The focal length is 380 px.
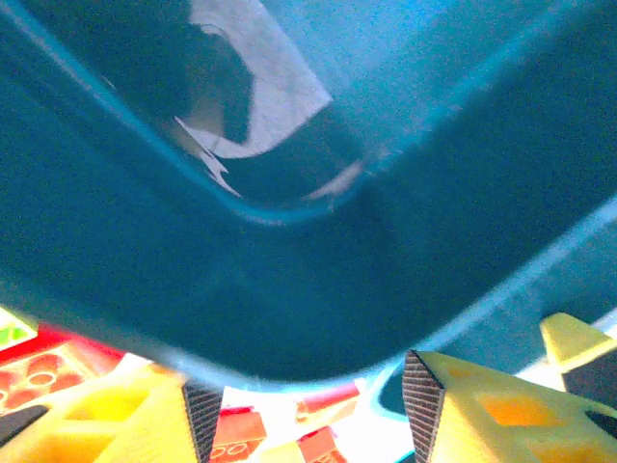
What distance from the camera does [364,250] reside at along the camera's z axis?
4.82 inches

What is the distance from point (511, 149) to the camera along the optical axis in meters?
0.119

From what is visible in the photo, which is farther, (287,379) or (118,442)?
(287,379)

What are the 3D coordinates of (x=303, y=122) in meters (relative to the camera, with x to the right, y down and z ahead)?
(-0.002, -0.038, 0.131)

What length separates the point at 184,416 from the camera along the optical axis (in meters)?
0.066

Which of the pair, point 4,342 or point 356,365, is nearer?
point 356,365

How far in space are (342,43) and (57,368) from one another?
0.157 meters

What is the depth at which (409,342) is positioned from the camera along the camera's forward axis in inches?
3.88

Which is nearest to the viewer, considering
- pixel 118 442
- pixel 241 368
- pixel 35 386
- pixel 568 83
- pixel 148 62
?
pixel 118 442

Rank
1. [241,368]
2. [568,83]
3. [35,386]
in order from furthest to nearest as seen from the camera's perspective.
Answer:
1. [35,386]
2. [568,83]
3. [241,368]

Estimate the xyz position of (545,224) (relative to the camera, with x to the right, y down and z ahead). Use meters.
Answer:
(0.066, -0.002, 0.103)

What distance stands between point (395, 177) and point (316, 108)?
0.037 metres

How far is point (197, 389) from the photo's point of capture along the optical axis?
7.4cm

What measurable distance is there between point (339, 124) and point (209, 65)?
5.0 centimetres

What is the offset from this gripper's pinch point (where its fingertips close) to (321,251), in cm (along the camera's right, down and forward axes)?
(0.3, -2.7, 3.3)

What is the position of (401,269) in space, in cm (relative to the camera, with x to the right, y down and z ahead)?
(2.8, 1.2, 11.4)

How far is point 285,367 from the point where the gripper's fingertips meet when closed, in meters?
0.011

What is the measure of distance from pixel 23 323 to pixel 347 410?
0.202 meters

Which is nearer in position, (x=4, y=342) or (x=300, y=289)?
(x=300, y=289)

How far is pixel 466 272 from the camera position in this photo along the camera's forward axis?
0.105 metres

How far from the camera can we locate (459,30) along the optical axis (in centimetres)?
13.1

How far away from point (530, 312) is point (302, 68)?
0.724 feet

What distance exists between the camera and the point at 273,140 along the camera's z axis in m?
0.130

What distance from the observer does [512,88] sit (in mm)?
131

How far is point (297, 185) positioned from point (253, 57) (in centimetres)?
4.8

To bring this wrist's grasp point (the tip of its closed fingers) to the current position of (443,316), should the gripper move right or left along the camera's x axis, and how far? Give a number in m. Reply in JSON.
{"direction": "right", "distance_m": 0.035}

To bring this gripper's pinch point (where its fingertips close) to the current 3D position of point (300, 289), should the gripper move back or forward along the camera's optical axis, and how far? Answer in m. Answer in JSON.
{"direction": "forward", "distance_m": 0.018}
